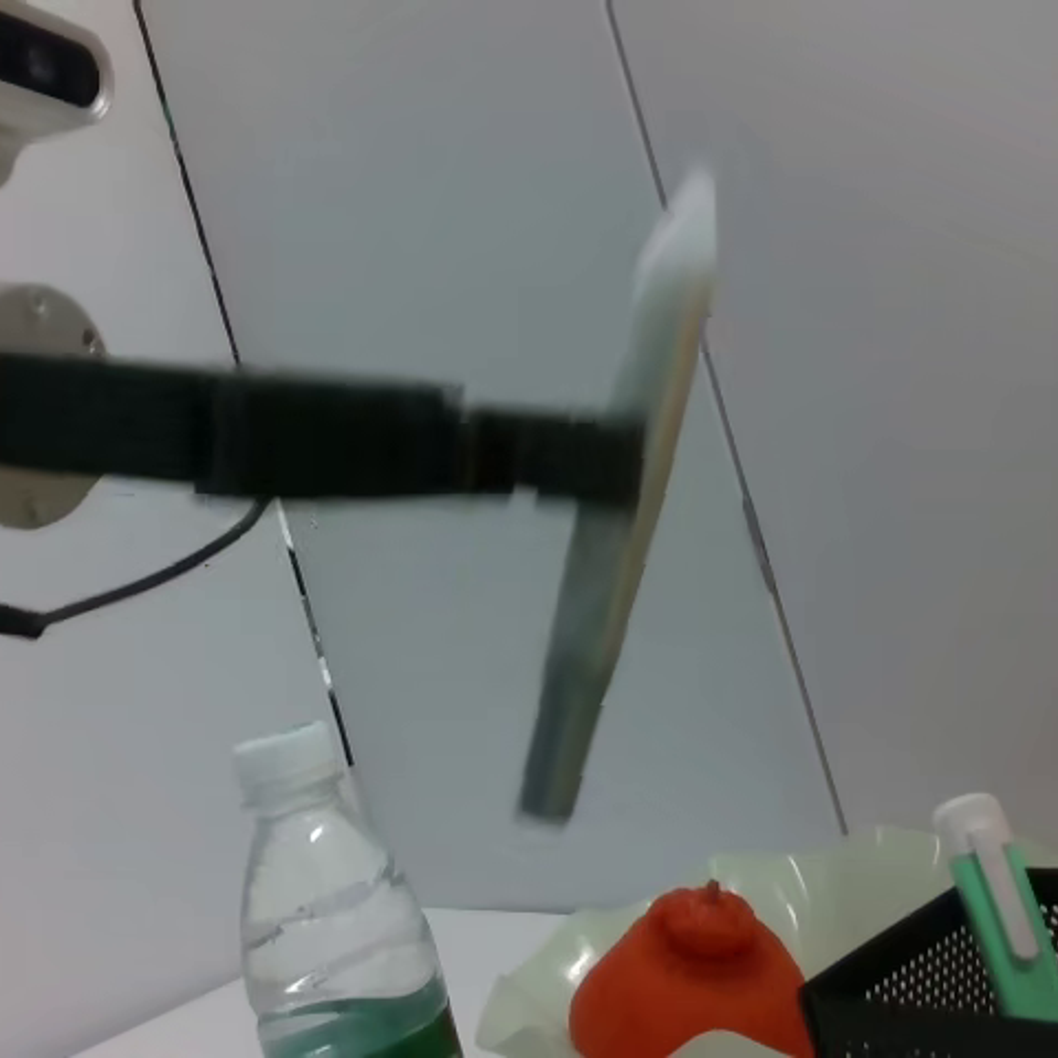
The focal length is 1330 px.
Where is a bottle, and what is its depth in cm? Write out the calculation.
Location: (342, 975)
Edges: (242, 925), (407, 884)
Size in the image = sqrt((407 - 242)^2 + (925 - 884)^2) = 170 px
Real size: about 5.3 cm
Distance from the camera = focal length * real size / size in the image = 1330 * 5.3 / 170 = 41.5 cm
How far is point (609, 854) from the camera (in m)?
0.77
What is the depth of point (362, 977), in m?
0.41
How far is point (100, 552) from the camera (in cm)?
87.8
